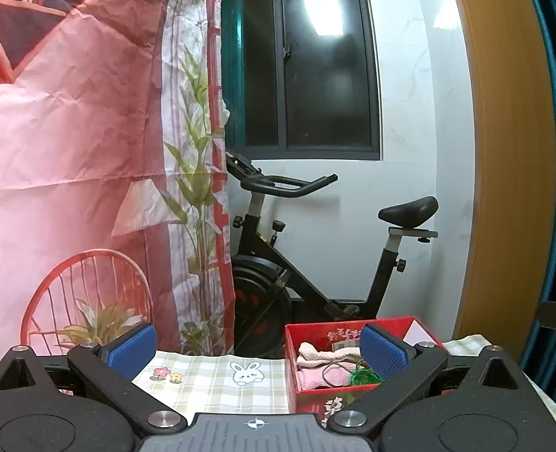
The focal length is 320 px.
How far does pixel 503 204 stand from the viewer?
765 mm

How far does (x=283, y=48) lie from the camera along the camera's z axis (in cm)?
155.4

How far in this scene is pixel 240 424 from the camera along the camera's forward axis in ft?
0.18

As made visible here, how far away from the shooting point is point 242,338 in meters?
1.38

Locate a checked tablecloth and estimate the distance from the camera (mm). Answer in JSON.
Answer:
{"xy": [220, 388], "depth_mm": 609}

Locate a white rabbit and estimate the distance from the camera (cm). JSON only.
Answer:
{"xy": [242, 373], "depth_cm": 66.6}

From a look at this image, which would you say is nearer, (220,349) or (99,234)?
(99,234)

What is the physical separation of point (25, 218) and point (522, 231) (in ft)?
4.01

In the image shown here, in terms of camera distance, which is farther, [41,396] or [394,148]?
[394,148]

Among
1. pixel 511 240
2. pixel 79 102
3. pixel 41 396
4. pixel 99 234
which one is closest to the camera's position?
pixel 41 396

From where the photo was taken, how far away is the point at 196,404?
1.794 feet

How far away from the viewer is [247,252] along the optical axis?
4.432 ft

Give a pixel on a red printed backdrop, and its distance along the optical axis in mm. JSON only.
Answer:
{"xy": [30, 155], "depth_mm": 406}

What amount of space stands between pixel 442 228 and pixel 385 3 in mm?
1166

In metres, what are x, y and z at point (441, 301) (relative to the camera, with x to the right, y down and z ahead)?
(0.720, 0.313, 1.216)

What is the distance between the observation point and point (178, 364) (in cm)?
68.9

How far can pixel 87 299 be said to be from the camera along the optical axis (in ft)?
1.79

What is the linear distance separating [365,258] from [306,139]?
68.3cm

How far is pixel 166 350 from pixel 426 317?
48.76 inches

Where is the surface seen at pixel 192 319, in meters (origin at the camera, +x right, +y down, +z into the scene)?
(-0.279, 0.305, 0.981)

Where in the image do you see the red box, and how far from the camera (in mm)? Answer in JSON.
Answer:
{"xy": [306, 403], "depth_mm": 432}
